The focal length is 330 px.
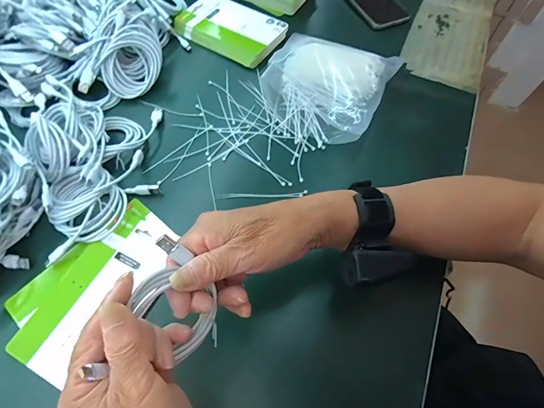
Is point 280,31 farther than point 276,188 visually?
Yes

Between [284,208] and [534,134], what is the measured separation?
1.57 meters

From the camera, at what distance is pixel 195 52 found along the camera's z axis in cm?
55.2

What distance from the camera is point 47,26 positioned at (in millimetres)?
451

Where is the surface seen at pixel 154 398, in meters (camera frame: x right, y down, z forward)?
(-0.077, 0.127, 0.214)

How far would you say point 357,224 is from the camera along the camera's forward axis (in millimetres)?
295

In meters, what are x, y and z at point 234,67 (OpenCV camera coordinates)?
(-0.061, -0.223, 0.532)

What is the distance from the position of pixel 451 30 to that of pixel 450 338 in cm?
48.9

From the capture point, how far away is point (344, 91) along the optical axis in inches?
19.07

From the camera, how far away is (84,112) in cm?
45.0

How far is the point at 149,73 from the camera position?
0.50m

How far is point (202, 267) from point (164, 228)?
0.547 ft

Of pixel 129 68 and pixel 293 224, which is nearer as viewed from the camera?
pixel 293 224

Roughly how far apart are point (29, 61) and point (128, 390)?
471 millimetres

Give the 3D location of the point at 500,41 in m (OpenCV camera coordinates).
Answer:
(0.809, -0.575, 1.159)

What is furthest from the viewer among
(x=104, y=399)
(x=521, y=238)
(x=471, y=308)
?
(x=471, y=308)

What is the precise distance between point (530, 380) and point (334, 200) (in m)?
0.39

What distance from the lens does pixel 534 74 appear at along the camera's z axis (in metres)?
1.32

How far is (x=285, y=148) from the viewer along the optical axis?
45.5 centimetres

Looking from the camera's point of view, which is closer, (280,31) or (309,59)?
(309,59)

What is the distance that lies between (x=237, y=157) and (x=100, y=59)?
0.808ft

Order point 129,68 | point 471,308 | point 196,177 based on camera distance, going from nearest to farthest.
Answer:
point 196,177 < point 129,68 < point 471,308

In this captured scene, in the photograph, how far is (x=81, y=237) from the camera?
0.39 metres
